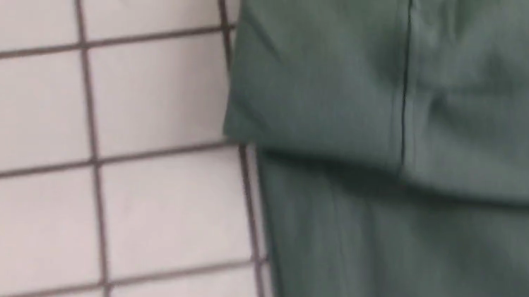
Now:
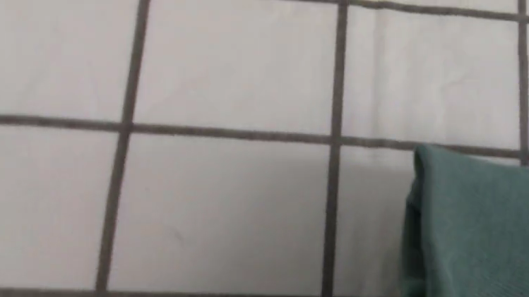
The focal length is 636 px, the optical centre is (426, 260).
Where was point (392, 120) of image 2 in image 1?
out of view
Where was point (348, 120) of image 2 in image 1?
out of view
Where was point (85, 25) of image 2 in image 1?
out of view
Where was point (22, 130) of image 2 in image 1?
out of view
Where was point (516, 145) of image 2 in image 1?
out of view
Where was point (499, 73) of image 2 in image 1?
out of view
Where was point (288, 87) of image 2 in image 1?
out of view
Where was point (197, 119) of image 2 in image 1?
out of view
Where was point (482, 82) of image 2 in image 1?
out of view
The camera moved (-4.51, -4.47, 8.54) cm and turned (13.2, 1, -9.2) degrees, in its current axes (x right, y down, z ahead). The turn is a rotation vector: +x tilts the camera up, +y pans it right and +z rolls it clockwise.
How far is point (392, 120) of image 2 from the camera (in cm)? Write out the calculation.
Same point in image 1: out of view, so can't triangulate
Depth by eye ≈ 15.7 cm
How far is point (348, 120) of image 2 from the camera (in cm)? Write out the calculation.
Same point in image 1: out of view, so can't triangulate
Depth by eye ≈ 15.5 cm
